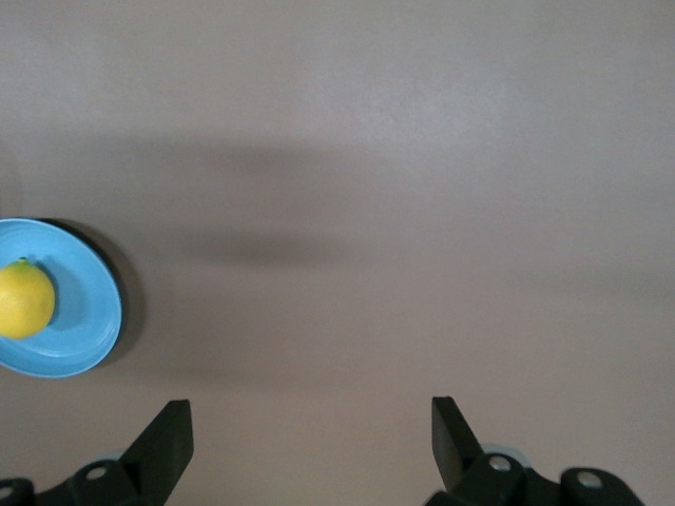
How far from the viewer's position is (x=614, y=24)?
15.63 inches

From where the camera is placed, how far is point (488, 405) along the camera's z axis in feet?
1.716

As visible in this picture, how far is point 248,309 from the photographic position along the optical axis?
0.493 metres

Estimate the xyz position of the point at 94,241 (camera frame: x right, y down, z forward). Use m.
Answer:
(-0.287, -0.015, 0.474)

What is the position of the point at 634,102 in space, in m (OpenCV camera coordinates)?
(0.303, -0.157, 0.416)

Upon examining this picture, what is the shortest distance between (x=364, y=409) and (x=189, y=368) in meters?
0.231

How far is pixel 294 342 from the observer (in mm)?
504

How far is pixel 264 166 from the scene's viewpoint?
44.4 cm

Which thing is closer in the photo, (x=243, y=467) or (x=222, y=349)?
(x=222, y=349)

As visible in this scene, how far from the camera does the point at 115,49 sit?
1.361 feet

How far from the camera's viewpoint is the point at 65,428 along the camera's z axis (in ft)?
1.807

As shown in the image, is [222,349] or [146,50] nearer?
[146,50]

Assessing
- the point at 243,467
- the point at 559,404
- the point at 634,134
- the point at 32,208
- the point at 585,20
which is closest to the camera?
the point at 585,20

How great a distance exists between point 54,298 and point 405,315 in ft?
1.362

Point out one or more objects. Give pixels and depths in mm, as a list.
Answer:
- lemon (23,298): 437 mm
- blue plate (89,315): 491 mm

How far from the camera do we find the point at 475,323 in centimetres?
49.1

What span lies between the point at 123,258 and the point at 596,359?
0.587 meters

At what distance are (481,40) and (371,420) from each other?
461 millimetres
